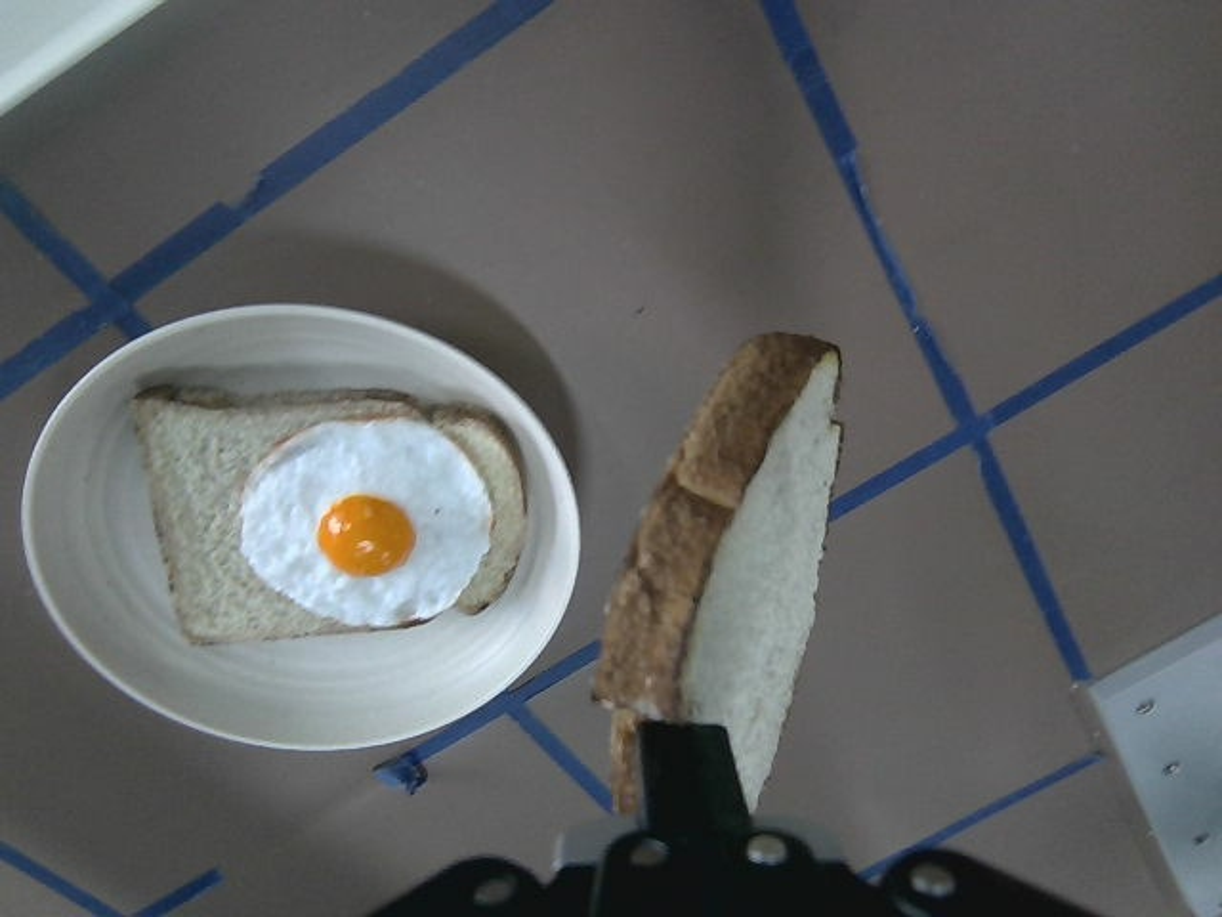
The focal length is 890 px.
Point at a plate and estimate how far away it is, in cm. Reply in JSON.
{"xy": [346, 688], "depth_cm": 38.3}
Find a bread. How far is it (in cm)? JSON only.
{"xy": [711, 606], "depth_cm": 16.1}
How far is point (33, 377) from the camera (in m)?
0.312
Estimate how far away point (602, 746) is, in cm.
43.6
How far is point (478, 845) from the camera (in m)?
0.456
